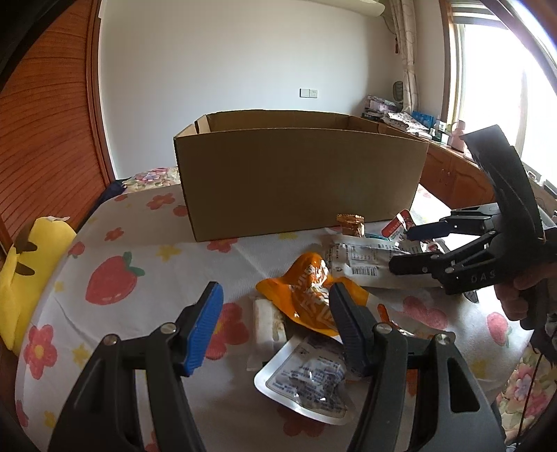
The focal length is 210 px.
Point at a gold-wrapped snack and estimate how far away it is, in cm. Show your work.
Position in the image: (351, 224)
Edges: (339, 225), (364, 225)
Size in the image = 364 - 339 = 25 px
Real size: about 2.8 cm
Distance from the camera = focal length * real size / size in the image = 210 * 2.8 / 25 = 23.5 cm
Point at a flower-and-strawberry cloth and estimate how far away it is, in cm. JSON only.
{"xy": [139, 261], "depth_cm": 20.0}
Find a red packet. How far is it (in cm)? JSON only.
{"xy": [397, 224], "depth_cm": 23.7}
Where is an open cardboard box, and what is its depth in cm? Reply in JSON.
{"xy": [299, 174], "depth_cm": 20.1}
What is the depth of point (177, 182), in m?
0.925
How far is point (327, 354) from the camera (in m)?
0.116
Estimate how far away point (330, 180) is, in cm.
21.2
